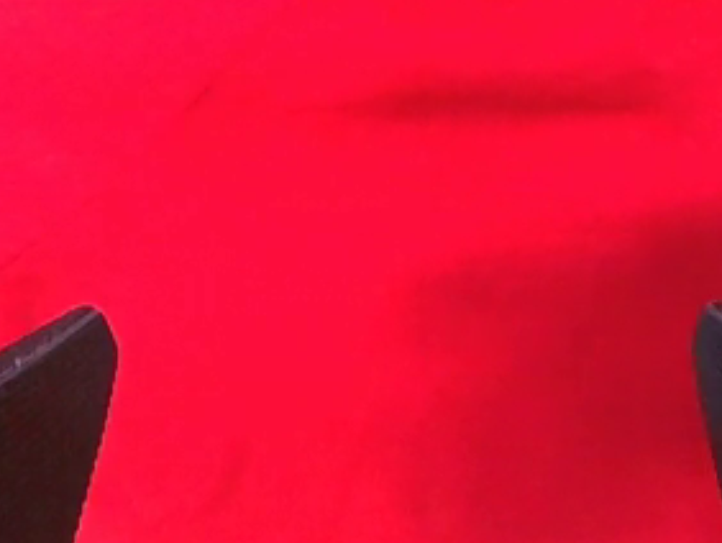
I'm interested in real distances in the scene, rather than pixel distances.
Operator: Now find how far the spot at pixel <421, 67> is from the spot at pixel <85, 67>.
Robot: 3.2 in
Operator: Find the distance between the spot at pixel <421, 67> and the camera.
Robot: 7.7 in
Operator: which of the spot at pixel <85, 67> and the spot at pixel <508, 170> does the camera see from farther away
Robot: the spot at pixel <85, 67>
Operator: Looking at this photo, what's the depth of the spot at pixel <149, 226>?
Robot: 9.0 in
